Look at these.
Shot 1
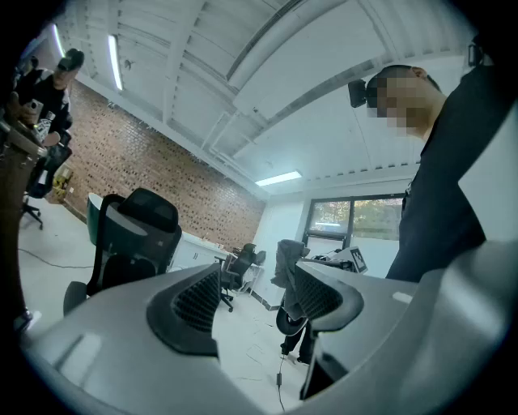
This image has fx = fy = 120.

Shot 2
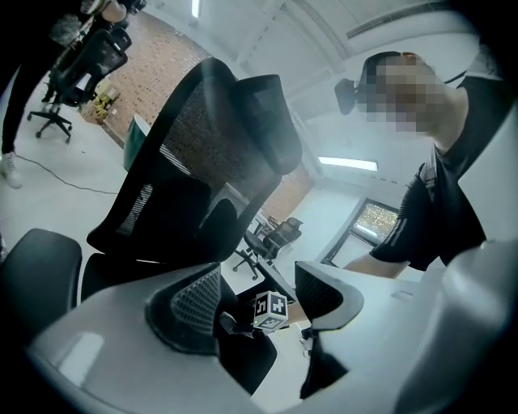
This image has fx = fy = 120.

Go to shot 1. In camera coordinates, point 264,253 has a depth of 2.96m.
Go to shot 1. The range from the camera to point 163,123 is 2.07m.
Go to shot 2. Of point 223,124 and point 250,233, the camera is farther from point 250,233.
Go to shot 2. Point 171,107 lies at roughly 0.17m from the camera.
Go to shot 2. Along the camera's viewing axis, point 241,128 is 0.31m out.
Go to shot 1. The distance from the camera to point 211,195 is 2.89m.
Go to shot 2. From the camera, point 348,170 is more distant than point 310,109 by 0.63m.
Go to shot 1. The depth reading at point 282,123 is 1.57m.
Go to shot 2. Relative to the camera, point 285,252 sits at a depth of 2.79m.
